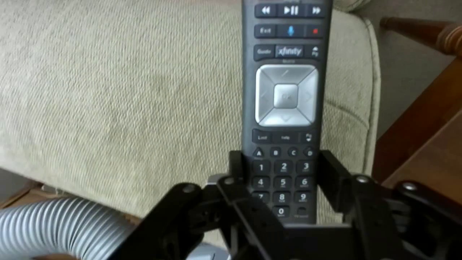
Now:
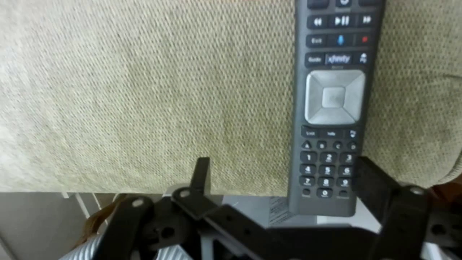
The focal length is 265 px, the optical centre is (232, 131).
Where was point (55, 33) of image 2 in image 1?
[61, 78]
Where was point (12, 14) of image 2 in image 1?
[29, 44]
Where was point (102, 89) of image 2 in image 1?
[85, 133]
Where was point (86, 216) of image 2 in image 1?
hidden
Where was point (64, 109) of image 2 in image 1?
[49, 133]
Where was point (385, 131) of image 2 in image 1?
hidden
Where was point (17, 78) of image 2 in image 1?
[17, 96]
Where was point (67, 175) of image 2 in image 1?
[33, 172]
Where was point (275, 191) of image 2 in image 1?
hidden
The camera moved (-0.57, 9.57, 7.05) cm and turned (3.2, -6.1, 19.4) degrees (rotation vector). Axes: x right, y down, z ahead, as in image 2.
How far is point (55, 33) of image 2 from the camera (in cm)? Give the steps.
Match in image 1: (61, 78)
Lens distortion: small
With the camera's turn undone = (61, 78) rotated by (-3.2, 6.1, -19.4) degrees = (94, 147)
Disparity in y = 147 - 33 = 114 px
Pixels from centre = 147 - 131 = 16 px
Depth = (focal length * move down - pixels from centre * move ahead) / disparity = (265 * 9.57 - 16 * 7.05) / 114 = (2536.05 - 112.8) / 114 = 2423.25 / 114 = 21.3 cm
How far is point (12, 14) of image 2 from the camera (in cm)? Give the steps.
Match in image 1: (29, 44)
Lens distortion: small
With the camera's turn undone = (29, 44) rotated by (-3.2, 6.1, -19.4) degrees = (59, 127)
Disparity in y = 127 - 14 = 113 px
Pixels from centre = 127 - 131 = -4 px
Depth = (focal length * move down - pixels from centre * move ahead) / disparity = (265 * 9.57 - (-4) * 7.05) / 113 = (2536.05 - (-28.2)) / 113 = 2564.25 / 113 = 22.7 cm
